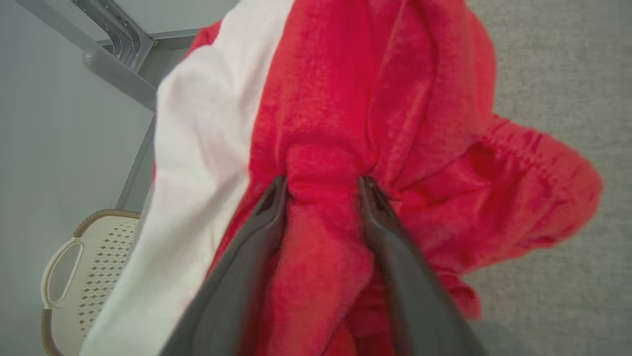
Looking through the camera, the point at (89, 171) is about 0.42 metres away.
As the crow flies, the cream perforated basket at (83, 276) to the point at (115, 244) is 0.07 metres.
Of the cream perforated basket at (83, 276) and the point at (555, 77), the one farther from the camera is the cream perforated basket at (83, 276).
